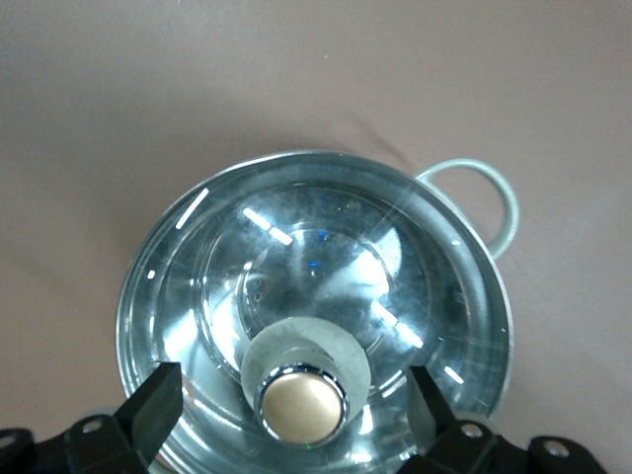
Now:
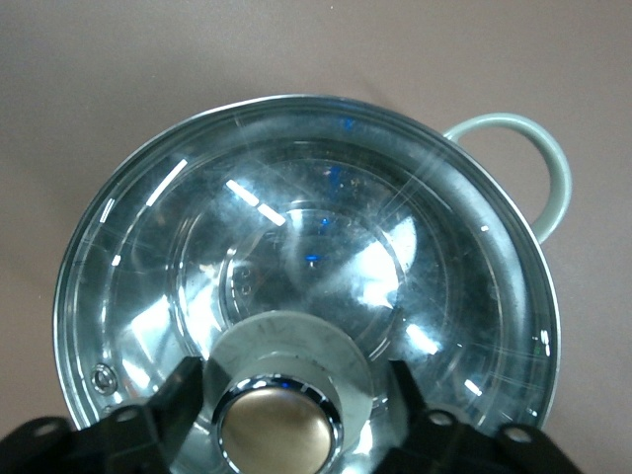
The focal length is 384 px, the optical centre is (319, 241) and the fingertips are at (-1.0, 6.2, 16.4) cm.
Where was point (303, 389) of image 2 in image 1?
[320, 372]
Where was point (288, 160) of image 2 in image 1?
[294, 189]
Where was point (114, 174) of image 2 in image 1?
[164, 214]
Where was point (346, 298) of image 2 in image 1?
[345, 303]
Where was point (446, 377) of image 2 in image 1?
[430, 365]
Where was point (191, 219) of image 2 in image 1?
[212, 241]
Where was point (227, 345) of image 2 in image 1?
[259, 343]
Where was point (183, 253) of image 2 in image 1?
[206, 269]
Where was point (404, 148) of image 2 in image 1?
[388, 188]
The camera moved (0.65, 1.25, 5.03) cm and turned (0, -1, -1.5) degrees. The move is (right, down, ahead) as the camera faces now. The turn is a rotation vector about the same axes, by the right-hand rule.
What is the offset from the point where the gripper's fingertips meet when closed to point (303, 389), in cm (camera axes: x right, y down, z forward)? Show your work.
Match in image 1: (320, 372)
Lens distortion: small
With the camera's turn undone = (320, 372) rotated by (0, 1, 1.5) degrees = (323, 372)
Shift in x = 323 - 303 = 20 px
Pixels from centre = 323 - 319 = 4 px
Depth = (focal length · move right - pixels from centre · move ahead) / shift = (384 · 0.65 - 4 · 5.03) / 20 = (249.6 - 20.12) / 20 = 229.48 / 20 = 11.5 cm
Right of the camera = (x - centre x) · depth / focal length = (303 - 319) · 11.5 / 384 = -0.5 cm
Down from the camera = (y - centre y) · depth / focal length = (389 - 241) · 11.5 / 384 = 4.4 cm
Offset = (right, down, depth) - fingertips = (-0.5, 4.4, 11.5) - (-1.0, 6.2, 16.4) = (0.5, -1.8, -4.9) cm
Would closing now pinch that exact spot? no
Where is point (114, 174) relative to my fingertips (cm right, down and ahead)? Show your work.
Match in image 1: (164, 214)
Lens distortion: small
With the camera's turn undone = (164, 214) rotated by (0, 1, 1.5) degrees = (172, 210)
Shift in x = 172 - 114 = 58 px
Pixels from centre = 172 - 319 = -147 px
Depth = (focal length · move right - pixels from centre · move ahead) / shift = (384 · 0.65 - (-147) · 5.03) / 58 = (249.6 - (-739.41)) / 58 = 989.01 / 58 = 17.1 cm
Right of the camera = (x - centre x) · depth / focal length = (114 - 319) · 17.1 / 384 = -9.1 cm
Down from the camera = (y - centre y) · depth / focal length = (174 - 241) · 17.1 / 384 = -3.0 cm
Offset = (right, down, depth) - fingertips = (-9.1, -3.0, 17.1) - (-1.0, 6.2, 16.4) = (-8.1, -9.2, 0.7) cm
Would closing now pinch that exact spot? no
